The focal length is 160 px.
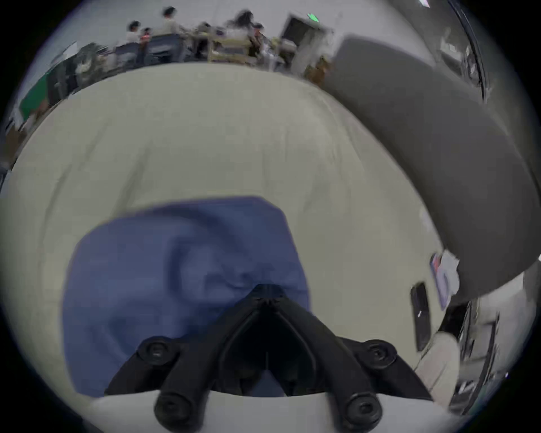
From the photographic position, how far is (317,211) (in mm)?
232

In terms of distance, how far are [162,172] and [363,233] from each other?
12.86 inches

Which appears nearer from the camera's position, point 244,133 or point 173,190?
point 173,190

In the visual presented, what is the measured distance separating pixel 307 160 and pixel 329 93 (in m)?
0.881

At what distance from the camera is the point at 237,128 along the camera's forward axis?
0.935 ft

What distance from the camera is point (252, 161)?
0.802ft

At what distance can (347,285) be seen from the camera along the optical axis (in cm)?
18.5

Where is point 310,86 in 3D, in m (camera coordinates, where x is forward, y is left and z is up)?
(0.779, -0.253, 0.833)

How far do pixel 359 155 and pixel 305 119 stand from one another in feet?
0.616

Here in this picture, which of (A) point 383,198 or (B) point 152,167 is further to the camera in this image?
(A) point 383,198

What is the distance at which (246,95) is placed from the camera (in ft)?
1.293

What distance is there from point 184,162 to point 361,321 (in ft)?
1.102

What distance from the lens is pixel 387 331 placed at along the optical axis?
0.533 feet

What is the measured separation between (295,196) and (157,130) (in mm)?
284

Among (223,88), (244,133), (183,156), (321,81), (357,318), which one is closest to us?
(357,318)

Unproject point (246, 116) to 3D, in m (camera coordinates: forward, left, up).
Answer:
(0.319, 0.055, 0.230)

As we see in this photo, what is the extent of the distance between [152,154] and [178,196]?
106 mm

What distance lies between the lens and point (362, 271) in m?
0.203

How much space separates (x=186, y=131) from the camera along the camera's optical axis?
9.54 inches

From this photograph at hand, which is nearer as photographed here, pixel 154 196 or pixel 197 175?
pixel 154 196

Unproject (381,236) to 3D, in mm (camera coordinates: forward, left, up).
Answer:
(254, -209, -37)

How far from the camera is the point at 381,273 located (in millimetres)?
211

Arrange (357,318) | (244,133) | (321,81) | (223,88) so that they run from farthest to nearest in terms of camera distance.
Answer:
(321,81) > (223,88) > (244,133) > (357,318)
